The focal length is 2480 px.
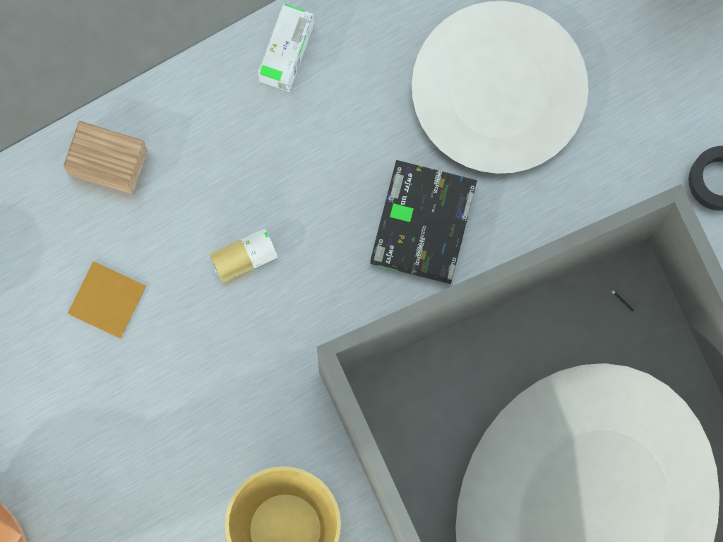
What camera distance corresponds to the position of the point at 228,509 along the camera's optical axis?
1.903 metres

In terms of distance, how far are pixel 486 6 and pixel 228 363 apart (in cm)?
36.2

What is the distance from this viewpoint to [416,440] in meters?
1.997

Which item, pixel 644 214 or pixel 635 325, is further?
pixel 635 325

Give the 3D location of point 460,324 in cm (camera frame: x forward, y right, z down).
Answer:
(201.2, 8.1, 4.3)

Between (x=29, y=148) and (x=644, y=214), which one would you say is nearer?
(x=644, y=214)

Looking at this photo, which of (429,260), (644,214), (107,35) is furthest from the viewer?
(107,35)

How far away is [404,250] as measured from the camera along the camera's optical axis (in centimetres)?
199.8

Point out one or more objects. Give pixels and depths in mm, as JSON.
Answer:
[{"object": "battery", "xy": [243, 255], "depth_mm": 1996}, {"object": "block", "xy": [105, 157], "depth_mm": 1992}]

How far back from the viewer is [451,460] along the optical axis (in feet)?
6.544

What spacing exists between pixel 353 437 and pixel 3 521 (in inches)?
11.36

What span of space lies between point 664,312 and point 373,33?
33.2 centimetres

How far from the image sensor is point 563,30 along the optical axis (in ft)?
6.682

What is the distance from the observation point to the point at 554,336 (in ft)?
6.596

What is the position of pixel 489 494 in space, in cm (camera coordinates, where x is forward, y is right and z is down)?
(196.1, 10.1, 17.7)

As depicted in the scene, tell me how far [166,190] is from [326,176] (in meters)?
0.132

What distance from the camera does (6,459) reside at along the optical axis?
199.5 centimetres

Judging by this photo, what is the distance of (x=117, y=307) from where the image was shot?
2011 millimetres
